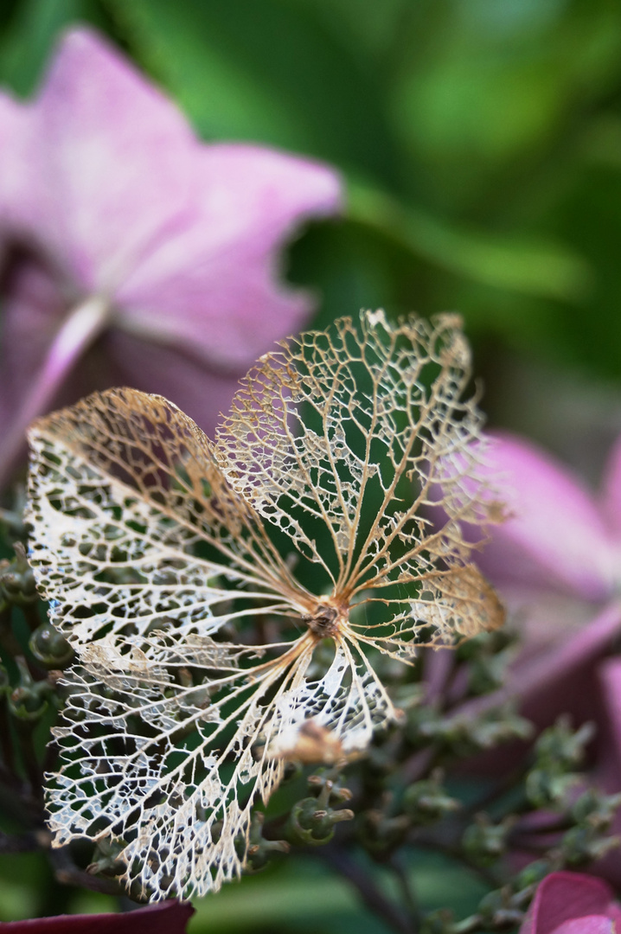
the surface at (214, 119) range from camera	15.3 centimeters
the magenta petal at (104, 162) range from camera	11.0 centimeters
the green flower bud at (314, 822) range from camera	7.6 centimeters
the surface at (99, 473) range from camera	7.8 centimeters
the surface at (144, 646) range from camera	7.5 centimeters
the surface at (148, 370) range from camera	11.4 centimeters
